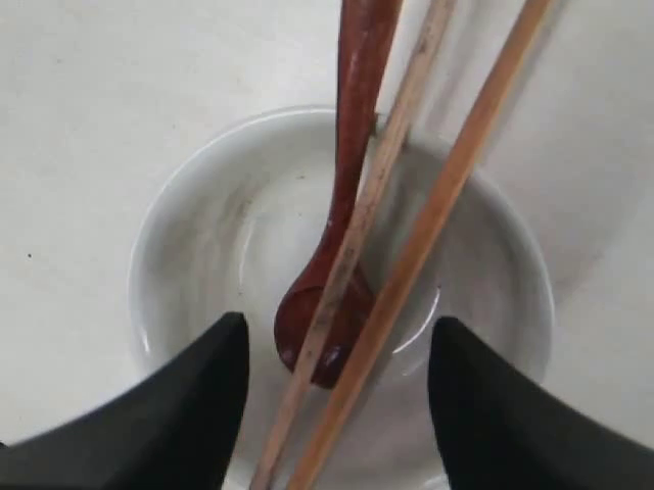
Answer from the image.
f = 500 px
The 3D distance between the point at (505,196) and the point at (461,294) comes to 0.056 m.
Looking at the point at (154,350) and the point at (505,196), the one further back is the point at (154,350).
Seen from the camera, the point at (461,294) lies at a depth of 0.182 m.
